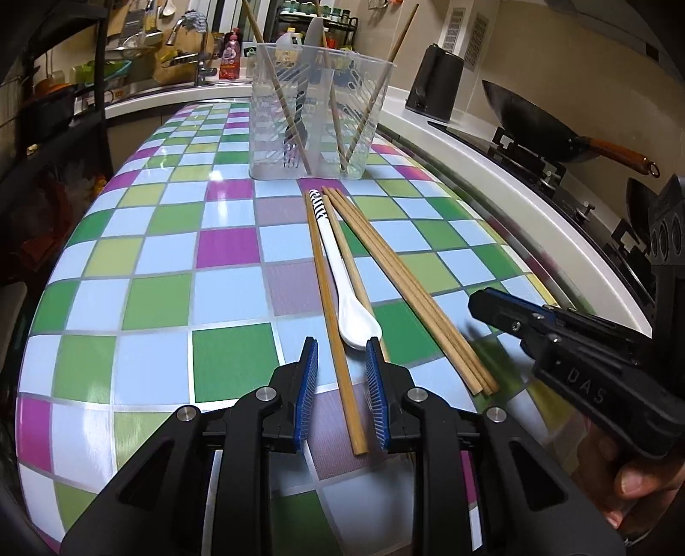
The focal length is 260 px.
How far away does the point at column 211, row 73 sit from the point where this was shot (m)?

About 0.804 metres

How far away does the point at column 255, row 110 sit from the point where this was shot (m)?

About 0.216 metres

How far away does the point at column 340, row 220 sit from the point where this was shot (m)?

About 0.235 metres

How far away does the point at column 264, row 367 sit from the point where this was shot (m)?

About 0.128 metres

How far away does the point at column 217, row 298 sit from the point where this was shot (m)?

About 0.151 metres

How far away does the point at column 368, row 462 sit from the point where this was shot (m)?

About 0.102 metres

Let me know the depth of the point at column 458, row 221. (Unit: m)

About 0.284 metres

